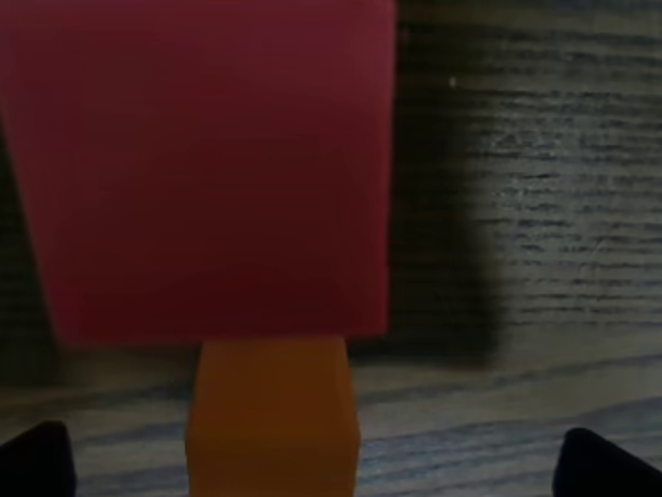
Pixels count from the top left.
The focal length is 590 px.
Q: depth from camera for pixel (x=468, y=496)
In centimeters, please.
A: About 12.9 cm
Q: Which of pixel (x=445, y=452) and the orange cube located at (x=271, y=461) is at the greater distance from the camera?
A: Pixel (x=445, y=452)
Q: Pixel (x=2, y=160) — depth? In centimeters, please.
A: About 8.9 cm
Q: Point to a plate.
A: I don't see a plate.
